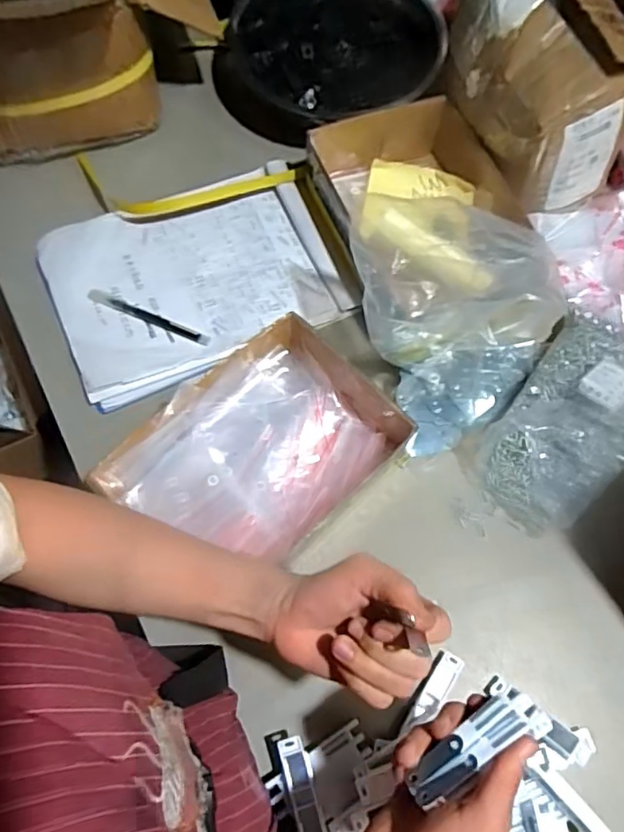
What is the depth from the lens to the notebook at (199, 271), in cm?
64.9
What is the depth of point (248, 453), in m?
0.54
